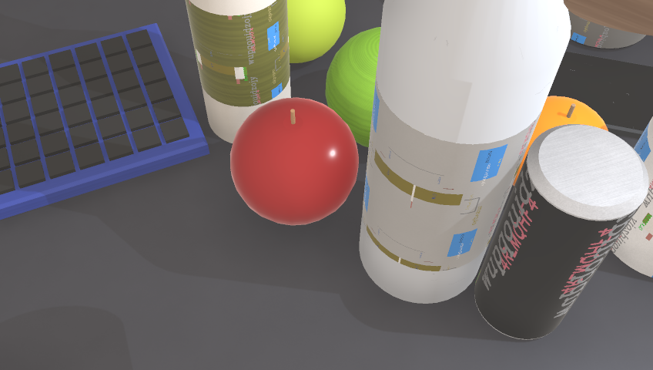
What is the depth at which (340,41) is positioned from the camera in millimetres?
540

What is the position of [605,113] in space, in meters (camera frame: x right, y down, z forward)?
(0.198, -0.050, 0.489)

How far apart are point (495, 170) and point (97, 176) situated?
0.26 m

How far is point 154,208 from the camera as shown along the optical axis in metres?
0.45

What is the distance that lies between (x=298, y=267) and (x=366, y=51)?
0.14m

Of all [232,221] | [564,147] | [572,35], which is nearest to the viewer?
[564,147]

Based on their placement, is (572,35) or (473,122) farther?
(572,35)

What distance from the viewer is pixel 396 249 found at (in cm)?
37.1

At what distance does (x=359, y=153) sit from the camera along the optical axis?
0.48m

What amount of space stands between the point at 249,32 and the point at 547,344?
247 mm

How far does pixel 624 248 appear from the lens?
16.37 inches

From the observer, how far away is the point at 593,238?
30.3 centimetres

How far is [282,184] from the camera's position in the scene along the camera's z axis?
0.39 metres

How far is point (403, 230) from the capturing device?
0.35 m

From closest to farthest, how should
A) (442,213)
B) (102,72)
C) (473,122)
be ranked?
(473,122), (442,213), (102,72)

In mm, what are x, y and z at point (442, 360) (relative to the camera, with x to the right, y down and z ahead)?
(65, 99, 390)

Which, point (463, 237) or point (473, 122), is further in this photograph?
point (463, 237)

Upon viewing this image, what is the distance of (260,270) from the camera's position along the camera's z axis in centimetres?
42.2

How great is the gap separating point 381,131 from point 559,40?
8.8 cm

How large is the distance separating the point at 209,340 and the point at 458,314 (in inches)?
5.73

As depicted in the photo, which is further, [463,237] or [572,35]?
[572,35]

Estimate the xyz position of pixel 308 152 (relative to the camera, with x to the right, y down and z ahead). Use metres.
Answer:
(-0.010, -0.018, 0.388)

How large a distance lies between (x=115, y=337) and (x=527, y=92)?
265 mm
